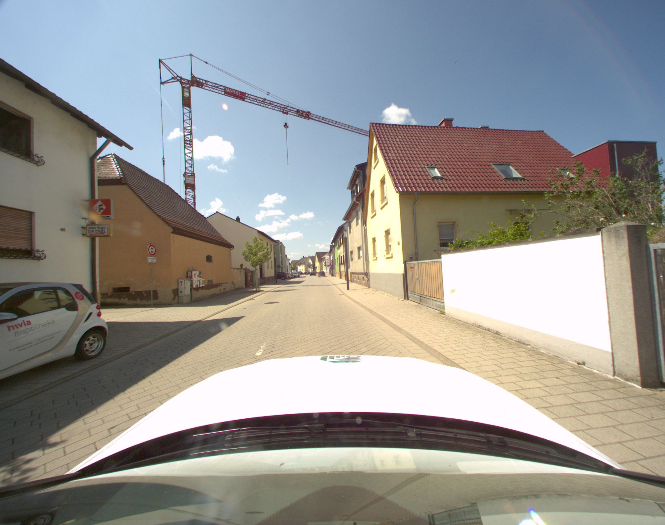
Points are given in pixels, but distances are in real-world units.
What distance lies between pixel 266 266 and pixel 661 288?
38496 millimetres

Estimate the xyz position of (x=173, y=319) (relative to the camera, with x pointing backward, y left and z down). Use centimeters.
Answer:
(-920, 605, 213)

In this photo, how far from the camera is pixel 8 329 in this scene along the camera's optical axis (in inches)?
144

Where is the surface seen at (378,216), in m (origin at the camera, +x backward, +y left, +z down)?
(-15.20, -2.55, -2.71)

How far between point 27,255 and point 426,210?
13807 mm

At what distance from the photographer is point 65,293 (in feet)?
15.2

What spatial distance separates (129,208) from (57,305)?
11.7 metres

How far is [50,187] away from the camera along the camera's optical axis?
7614 millimetres

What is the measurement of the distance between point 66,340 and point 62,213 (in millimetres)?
6014

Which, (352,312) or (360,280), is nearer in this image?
(352,312)

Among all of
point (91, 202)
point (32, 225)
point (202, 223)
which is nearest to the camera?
point (32, 225)

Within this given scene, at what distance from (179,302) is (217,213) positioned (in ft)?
73.0

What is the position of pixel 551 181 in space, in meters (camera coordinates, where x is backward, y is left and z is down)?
(-6.74, -5.81, -2.14)

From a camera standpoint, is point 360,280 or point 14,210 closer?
point 14,210

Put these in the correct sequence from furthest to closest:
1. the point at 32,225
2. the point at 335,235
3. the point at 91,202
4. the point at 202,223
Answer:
the point at 335,235, the point at 202,223, the point at 91,202, the point at 32,225

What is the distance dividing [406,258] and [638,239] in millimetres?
8443

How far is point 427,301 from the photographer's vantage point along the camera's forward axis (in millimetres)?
8913

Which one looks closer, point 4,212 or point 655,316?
point 655,316

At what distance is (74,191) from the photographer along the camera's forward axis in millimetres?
8403

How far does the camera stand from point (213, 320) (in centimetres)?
873

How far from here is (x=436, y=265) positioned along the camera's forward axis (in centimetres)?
810

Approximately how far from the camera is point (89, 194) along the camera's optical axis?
895 centimetres

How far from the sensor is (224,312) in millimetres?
10735
